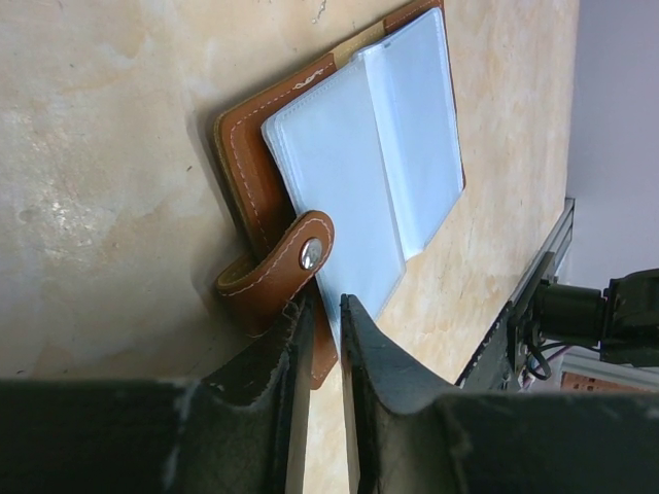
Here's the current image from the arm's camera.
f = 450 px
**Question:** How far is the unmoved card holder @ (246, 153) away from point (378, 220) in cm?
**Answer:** 7.1

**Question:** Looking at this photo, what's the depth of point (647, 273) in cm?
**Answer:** 43.6

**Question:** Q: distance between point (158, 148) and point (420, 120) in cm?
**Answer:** 12.5

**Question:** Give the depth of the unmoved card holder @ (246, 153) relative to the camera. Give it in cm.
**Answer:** 11.5

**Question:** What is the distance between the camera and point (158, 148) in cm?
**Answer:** 10.3

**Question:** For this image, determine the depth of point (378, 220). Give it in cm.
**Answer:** 17.2

